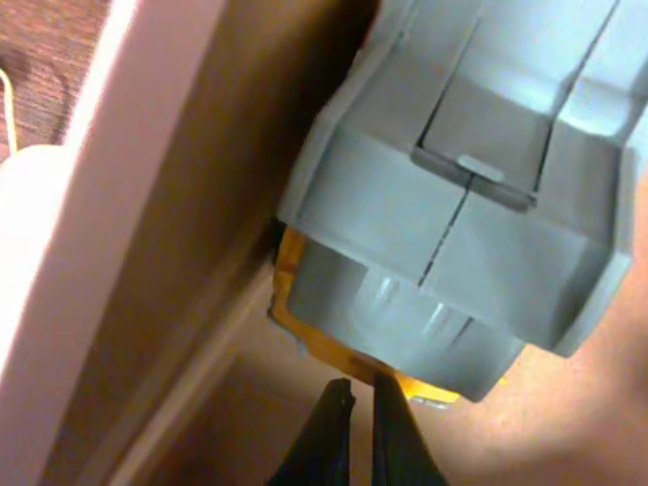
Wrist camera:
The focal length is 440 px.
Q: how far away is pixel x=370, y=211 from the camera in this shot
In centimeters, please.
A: 6.8 centimeters
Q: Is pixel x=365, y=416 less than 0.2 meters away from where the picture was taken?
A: yep
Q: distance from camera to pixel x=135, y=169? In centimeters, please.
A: 4.7 centimeters
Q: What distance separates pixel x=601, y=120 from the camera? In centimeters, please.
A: 7.3 centimeters
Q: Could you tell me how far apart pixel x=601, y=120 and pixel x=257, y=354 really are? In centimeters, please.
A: 11.8 centimeters
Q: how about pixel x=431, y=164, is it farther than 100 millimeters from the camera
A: nope
